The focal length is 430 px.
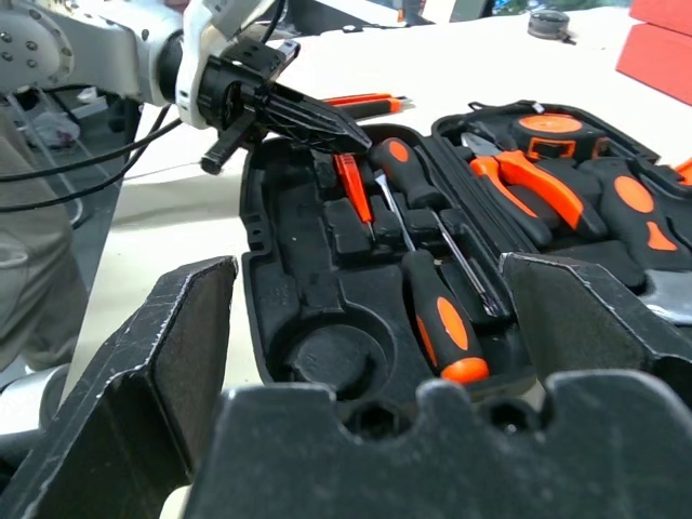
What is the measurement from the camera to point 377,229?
25.7 cm

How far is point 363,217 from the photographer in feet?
0.878

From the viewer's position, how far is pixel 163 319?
0.213 ft

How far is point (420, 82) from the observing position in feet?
1.720

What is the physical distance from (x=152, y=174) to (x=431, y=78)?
36.6 cm

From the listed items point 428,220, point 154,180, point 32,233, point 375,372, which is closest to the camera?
point 375,372

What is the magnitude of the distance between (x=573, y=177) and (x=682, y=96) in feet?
0.912

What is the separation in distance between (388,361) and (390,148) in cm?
18.1

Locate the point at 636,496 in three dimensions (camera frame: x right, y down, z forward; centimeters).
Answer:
(2.7, 2.2, 3.9)

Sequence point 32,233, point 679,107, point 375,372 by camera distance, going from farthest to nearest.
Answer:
point 32,233 > point 679,107 > point 375,372

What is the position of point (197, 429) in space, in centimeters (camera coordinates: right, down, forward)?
(-2.3, 2.8, 6.8)

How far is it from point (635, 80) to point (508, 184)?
0.377 m

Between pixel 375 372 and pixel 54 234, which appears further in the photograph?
pixel 54 234

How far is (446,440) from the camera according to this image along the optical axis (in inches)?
1.76

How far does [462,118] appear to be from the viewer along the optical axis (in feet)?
1.178

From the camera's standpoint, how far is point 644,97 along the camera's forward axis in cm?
48.5

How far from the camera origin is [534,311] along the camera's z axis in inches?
3.54

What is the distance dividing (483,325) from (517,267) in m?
0.126

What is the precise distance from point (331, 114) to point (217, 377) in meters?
0.233

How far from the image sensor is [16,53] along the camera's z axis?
0.830ft

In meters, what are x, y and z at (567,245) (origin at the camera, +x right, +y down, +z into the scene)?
(0.131, -0.008, 0.244)

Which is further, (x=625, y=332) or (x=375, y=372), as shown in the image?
(x=375, y=372)

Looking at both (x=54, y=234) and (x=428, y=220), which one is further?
(x=54, y=234)
